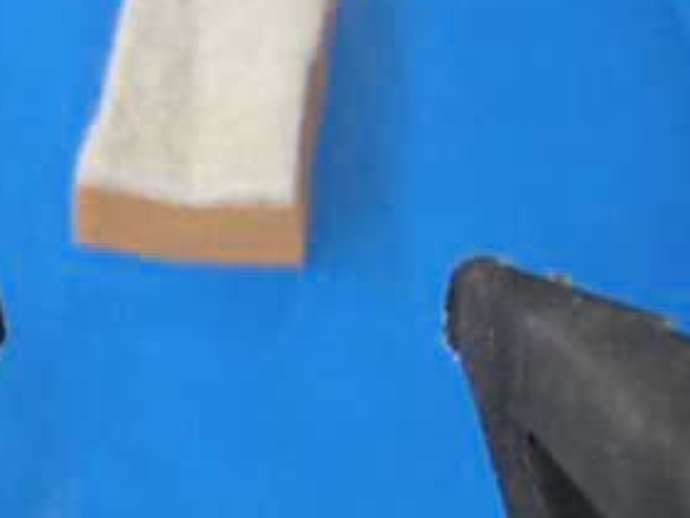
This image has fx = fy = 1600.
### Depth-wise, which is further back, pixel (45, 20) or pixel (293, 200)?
pixel (45, 20)

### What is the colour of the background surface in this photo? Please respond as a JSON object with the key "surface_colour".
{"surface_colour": "blue"}

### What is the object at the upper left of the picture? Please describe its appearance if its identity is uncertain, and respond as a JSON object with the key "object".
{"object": "a block-like object with an off-white top and tan sides"}

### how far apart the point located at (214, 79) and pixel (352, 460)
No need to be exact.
0.11 m

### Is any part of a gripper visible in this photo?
Yes, it is.

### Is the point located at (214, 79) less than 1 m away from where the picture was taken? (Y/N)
Y

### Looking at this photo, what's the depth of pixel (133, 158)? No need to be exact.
0.39 m

